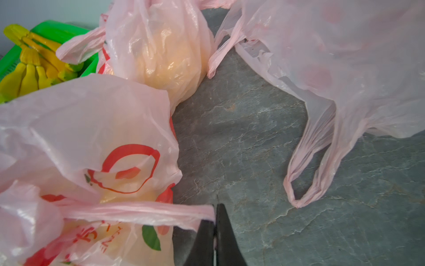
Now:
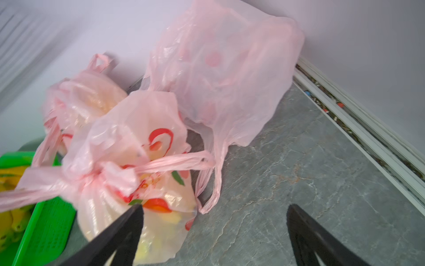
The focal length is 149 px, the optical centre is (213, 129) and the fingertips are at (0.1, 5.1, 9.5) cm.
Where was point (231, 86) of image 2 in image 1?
[362, 53]
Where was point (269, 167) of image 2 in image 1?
[380, 168]
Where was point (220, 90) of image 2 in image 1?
[340, 55]
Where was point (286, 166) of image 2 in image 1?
[409, 178]
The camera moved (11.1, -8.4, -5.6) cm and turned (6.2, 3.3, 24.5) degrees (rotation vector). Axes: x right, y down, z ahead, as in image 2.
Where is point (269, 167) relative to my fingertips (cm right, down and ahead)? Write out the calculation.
Match in image 1: (380, 168)
Lens distortion: small
Corrected for the turn = (380, 168) rotated by (-6.2, -3.3, -24.5) degrees = (367, 114)
Shift in x = 367 - 269 = 98 px
Pixels from centre = 367 - 213 = 154 px
Depth = (focal length * move right - pixels from centre * move ahead) / shift = (149 * 11.1 - 154 * (-5.6)) / 98 = (1653.9 - (-862.4)) / 98 = 2516.3 / 98 = 25.7 cm
Right of the camera ≈ 9.6 cm
Down from the camera ≈ 6.0 cm
From the fingertips = (right, down, depth) - fingertips = (9.6, 6.0, 25.7) - (0.1, 5.1, 9.5) = (9.5, 0.9, 16.2) cm
If I closed now, would that point be between the fingertips? no
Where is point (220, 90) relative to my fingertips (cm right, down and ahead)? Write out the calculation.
Match in image 1: (340, 55)
Lens distortion: small
Corrected for the turn = (340, 55) rotated by (-6.2, -3.3, -24.5) degrees = (285, 37)
Shift in x = 285 - 220 = 65 px
Pixels from centre = 285 - 213 = 72 px
Depth = (focal length * move right - pixels from centre * move ahead) / shift = (149 * 11.1 - 72 * (-5.6)) / 65 = (1653.9 - (-403.2)) / 65 = 2057.1 / 65 = 31.6 cm
Right of the camera ≈ 1.5 cm
Down from the camera ≈ -7.7 cm
From the fingertips = (right, down, depth) - fingertips = (1.5, -7.7, 31.6) - (0.1, 5.1, 9.5) = (1.4, -12.8, 22.1) cm
If I closed now, would that point be between the fingertips? no
